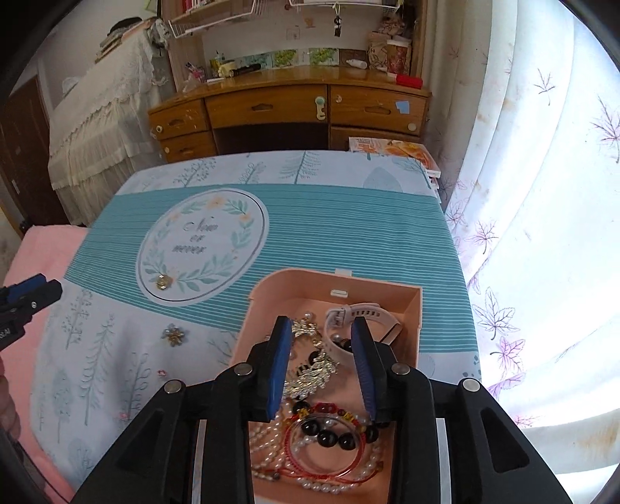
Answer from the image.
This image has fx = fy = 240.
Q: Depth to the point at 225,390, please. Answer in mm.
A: approximately 64 millimetres
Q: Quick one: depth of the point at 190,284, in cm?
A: approximately 22.9 centimetres
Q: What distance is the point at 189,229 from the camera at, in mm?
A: approximately 279 millimetres
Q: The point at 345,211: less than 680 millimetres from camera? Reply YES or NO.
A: YES
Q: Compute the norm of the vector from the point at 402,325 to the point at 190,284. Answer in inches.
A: approximately 8.4 inches
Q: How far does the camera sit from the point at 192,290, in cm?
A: approximately 22.5 centimetres
